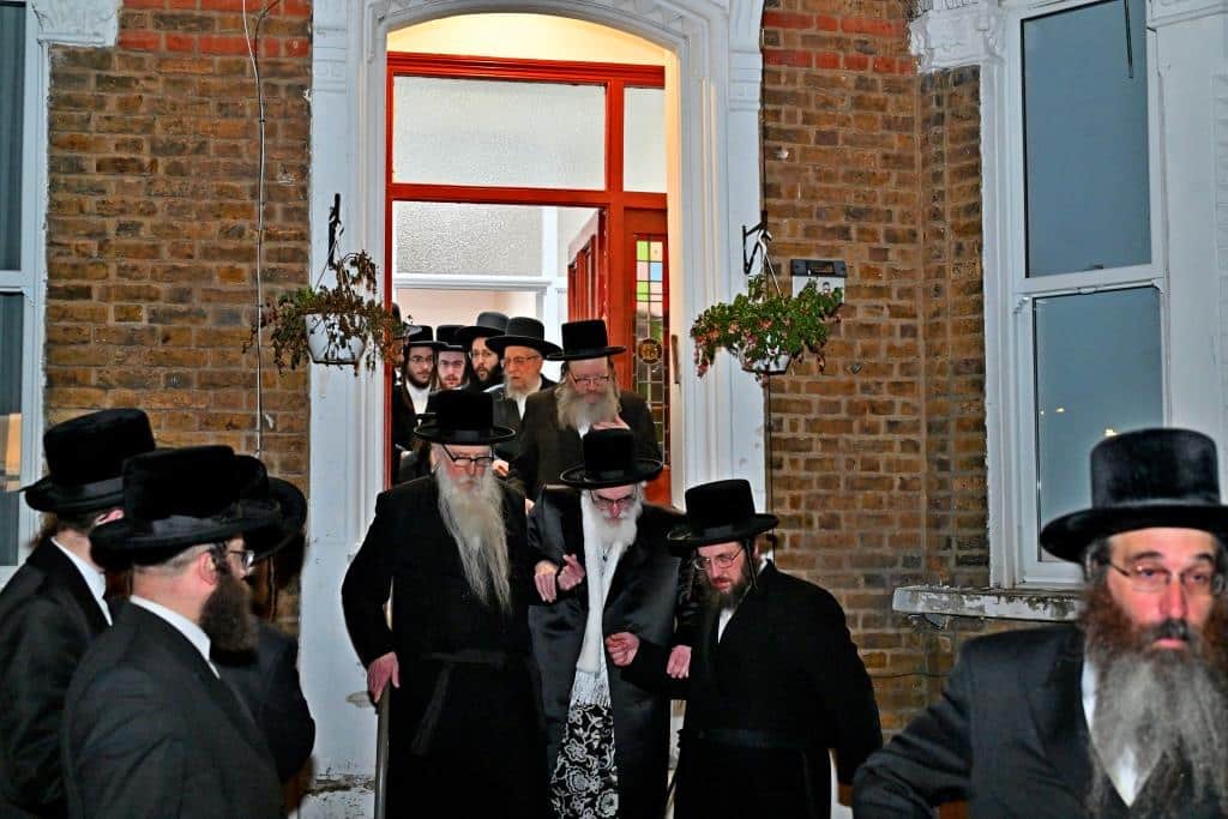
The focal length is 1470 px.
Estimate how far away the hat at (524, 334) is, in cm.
610.0
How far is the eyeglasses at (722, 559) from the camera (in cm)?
425.0
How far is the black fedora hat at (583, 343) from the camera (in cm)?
555.0
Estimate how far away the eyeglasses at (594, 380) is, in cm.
550.0
